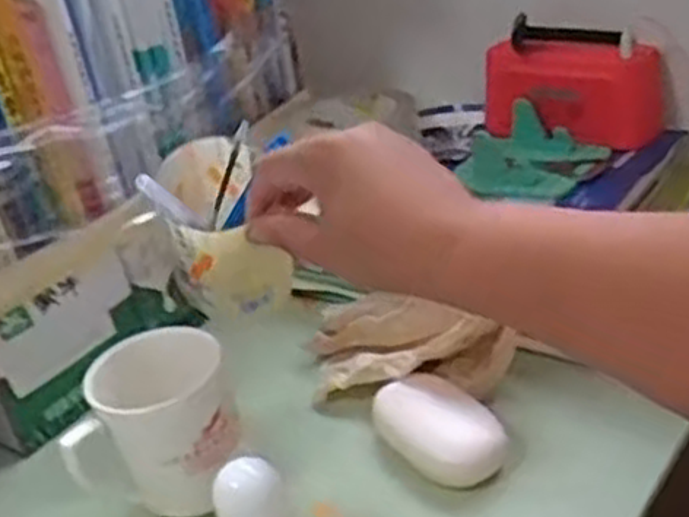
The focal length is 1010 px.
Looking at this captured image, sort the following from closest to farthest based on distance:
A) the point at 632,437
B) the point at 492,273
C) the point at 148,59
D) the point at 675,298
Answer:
the point at 675,298
the point at 492,273
the point at 632,437
the point at 148,59

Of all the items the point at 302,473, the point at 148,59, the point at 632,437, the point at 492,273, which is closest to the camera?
the point at 492,273

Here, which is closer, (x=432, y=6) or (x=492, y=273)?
(x=492, y=273)

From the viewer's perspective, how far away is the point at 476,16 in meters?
0.888

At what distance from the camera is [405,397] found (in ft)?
1.990

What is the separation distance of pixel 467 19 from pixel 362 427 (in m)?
0.423

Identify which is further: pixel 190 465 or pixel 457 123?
pixel 457 123

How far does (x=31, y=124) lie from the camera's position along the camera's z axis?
660mm

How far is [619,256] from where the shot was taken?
424 millimetres

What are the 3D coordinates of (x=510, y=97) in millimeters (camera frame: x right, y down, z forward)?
(125, -121, 758)

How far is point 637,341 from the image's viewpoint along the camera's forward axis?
42.3 cm

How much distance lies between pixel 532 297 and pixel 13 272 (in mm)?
352

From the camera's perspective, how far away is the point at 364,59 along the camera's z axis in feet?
3.153

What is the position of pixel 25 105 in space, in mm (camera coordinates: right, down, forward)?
(-194, -93, 660)

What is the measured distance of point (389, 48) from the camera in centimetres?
94.5

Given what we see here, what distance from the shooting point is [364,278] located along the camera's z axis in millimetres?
503

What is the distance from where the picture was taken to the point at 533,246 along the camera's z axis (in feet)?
1.482

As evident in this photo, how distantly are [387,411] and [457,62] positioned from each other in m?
0.435

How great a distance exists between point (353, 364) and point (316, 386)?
0.030 metres

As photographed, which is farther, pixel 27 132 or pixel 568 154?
pixel 568 154

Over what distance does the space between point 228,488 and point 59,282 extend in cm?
23.8

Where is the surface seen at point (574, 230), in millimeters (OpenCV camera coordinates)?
(104, -13, 449)

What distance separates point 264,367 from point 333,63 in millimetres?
373
